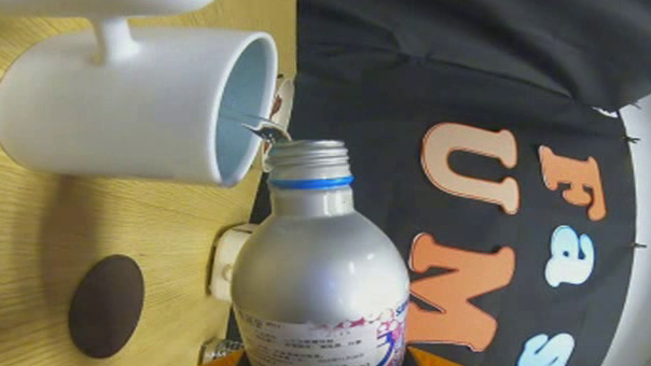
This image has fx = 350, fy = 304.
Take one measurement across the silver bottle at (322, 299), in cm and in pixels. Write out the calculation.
Actual size ~ 5.8 cm
Edge pixels: (231, 299), (409, 299)
Size in pixels = 409 - 231 = 178 px
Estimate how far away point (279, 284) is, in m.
0.101
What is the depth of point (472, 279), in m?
0.824
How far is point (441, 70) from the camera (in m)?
0.816
